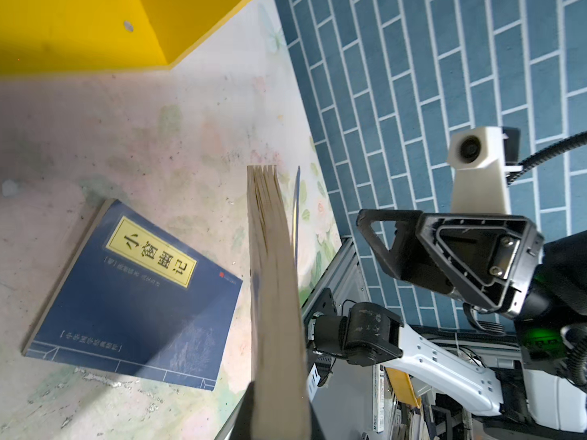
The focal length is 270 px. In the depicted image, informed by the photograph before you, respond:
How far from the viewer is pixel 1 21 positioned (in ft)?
0.620

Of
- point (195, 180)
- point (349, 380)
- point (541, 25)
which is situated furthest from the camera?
point (349, 380)

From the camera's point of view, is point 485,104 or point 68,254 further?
point 485,104

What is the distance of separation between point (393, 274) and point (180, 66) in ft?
1.092

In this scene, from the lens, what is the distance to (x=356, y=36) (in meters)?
0.586

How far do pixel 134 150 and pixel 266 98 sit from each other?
0.926 feet

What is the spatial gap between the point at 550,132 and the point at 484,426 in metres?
0.461

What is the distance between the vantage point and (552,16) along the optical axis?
0.465m

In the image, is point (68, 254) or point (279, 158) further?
point (279, 158)

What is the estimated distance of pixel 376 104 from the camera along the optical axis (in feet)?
2.009

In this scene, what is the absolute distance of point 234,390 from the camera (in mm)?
332

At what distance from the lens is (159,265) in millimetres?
258

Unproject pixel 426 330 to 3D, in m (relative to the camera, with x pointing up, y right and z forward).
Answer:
(-0.287, 0.363, 0.753)

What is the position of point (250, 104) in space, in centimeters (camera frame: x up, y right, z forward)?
(17.5, -7.3, 44.7)

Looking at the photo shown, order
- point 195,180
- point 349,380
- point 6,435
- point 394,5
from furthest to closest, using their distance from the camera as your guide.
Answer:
point 349,380 > point 394,5 > point 195,180 > point 6,435

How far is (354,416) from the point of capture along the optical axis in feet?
2.011

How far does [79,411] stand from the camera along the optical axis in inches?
7.68

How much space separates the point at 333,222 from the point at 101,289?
0.526 m

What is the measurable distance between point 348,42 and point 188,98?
410mm

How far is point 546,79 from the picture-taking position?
48.9 cm

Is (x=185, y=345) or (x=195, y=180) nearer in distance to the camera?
(x=185, y=345)

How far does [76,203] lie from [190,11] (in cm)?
20.2

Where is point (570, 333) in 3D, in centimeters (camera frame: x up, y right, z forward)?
(-8.2, 21.4, 22.1)
